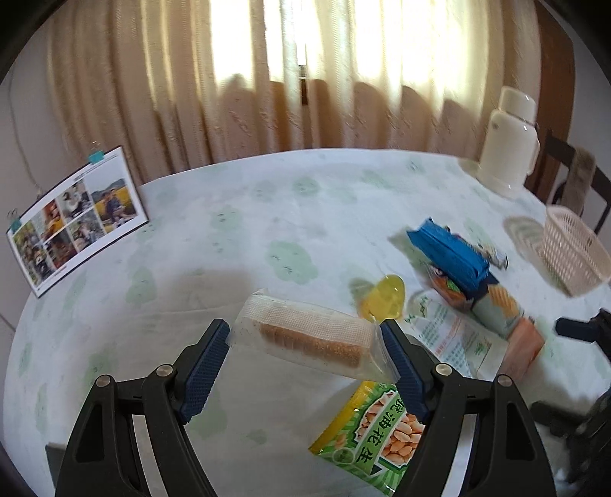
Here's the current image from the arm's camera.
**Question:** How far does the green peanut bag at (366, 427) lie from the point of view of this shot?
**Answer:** It's 116 mm away.

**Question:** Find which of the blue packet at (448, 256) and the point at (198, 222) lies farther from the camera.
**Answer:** The point at (198, 222) is further away.

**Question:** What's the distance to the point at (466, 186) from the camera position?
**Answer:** 373 mm from the camera.

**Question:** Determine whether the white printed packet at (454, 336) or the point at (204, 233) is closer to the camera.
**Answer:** The white printed packet at (454, 336) is nearer.

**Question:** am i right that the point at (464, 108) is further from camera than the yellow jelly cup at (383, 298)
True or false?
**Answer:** true

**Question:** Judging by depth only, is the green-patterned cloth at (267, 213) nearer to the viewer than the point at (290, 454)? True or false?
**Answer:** false

